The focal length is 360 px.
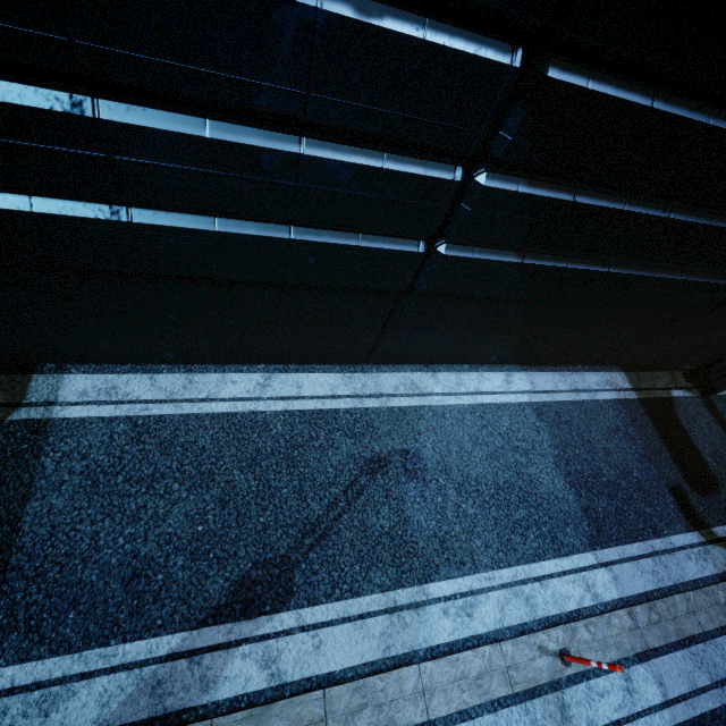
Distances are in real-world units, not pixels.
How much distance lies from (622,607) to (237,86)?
845cm

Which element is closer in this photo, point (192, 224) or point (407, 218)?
point (192, 224)

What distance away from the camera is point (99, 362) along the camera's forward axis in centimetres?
560

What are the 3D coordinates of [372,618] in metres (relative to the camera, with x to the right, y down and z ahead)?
(0.13, 3.43, 4.87)

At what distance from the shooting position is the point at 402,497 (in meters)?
5.82

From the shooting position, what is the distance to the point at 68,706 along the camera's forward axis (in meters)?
3.78

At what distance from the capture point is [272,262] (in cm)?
412

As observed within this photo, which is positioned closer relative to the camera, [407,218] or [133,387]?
[407,218]

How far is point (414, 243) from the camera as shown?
14.0 ft

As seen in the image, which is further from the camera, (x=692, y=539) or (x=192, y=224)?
(x=692, y=539)

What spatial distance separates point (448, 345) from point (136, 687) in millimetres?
6291

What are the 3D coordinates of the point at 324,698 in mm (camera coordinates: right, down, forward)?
(-453, 3993, 4324)

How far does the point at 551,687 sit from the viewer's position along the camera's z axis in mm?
5016

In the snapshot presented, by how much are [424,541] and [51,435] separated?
5553mm

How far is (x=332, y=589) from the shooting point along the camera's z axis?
16.2ft

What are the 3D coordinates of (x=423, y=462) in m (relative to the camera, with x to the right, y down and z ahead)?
(1.04, 1.71, 6.24)

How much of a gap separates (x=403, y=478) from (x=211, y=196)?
189 inches

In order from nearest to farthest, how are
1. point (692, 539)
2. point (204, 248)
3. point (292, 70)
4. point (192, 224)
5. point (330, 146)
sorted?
point (292, 70) → point (330, 146) → point (192, 224) → point (204, 248) → point (692, 539)

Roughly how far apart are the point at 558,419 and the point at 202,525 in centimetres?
683

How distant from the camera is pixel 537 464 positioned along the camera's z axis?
681cm

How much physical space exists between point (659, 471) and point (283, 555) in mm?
7663

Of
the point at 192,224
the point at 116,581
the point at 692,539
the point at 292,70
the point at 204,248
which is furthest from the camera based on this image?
the point at 692,539

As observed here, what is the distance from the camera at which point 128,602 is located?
4316mm
